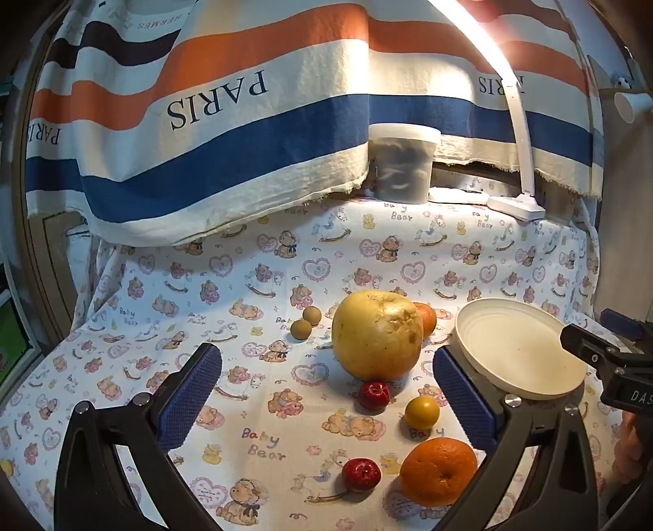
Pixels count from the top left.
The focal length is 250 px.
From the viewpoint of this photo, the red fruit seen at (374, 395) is 7.2 in away.
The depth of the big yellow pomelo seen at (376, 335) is 7.5 in.
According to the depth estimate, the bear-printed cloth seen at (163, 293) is 12.5 in from the camera.
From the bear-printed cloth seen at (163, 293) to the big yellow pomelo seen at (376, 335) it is 12.2 in.
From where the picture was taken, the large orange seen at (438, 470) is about 3.9 in away.
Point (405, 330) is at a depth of 7.6 in.
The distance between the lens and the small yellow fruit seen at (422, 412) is 6.2 in.
